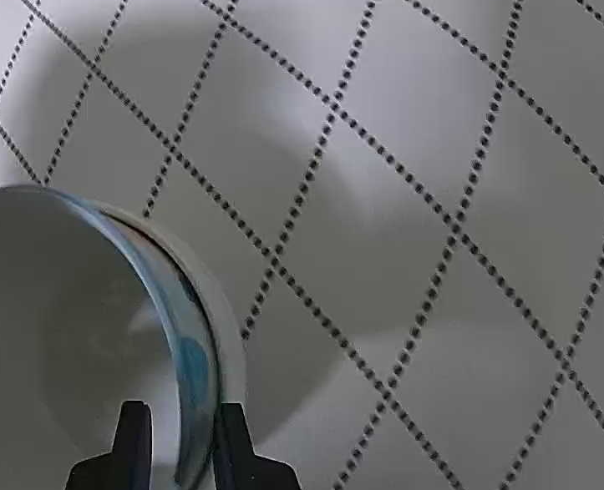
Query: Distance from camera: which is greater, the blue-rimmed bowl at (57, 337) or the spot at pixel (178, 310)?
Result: The blue-rimmed bowl at (57, 337) is further.
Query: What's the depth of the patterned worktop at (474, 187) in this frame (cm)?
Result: The depth is 18.0 cm.
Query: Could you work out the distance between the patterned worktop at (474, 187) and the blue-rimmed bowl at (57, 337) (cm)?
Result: 16.0 cm
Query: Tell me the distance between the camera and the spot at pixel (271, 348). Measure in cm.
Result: It's 18.7 cm away.
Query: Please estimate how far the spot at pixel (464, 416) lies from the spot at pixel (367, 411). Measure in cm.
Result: Around 3.6 cm, point to point.
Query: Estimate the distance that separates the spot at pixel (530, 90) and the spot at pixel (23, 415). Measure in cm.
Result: About 22.4 cm apart.
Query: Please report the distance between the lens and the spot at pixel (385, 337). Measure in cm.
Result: Looks like 18.0 cm.
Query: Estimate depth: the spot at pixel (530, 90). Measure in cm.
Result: Close to 17.9 cm.
